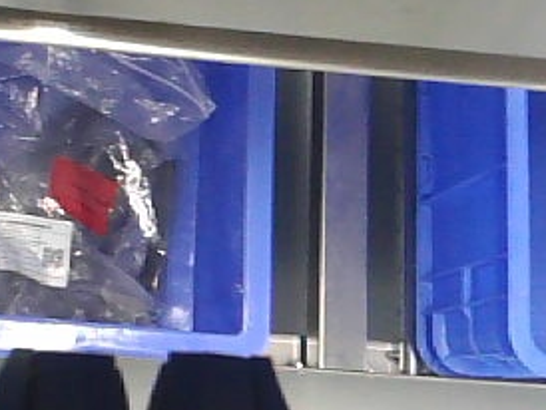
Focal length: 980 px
### Tell me which of the spot at pixel column 266, row 401 and the spot at pixel column 46, row 106 is more distant from the lens.
a: the spot at pixel column 266, row 401
b: the spot at pixel column 46, row 106
b: the spot at pixel column 46, row 106

### Tell me the distance from the viewpoint to the spot at pixel column 523, row 126.
a: 85.0 inches
b: 145.7 inches
c: 28.9 inches
d: 49.6 inches
c: 28.9 inches

### does the spot at pixel column 226, row 277 sit further than 50 inches away from the lens
a: Yes
b: No
b: No

### By what amount is the spot at pixel column 543, row 168 deeper than the spot at pixel column 194, row 200?
a: 1.8 inches
b: 4.9 inches
c: 2.9 inches
b: 4.9 inches

### 42 inches — is the spot at pixel column 449, row 335 closer than that to the camera?
a: No
b: Yes
b: Yes

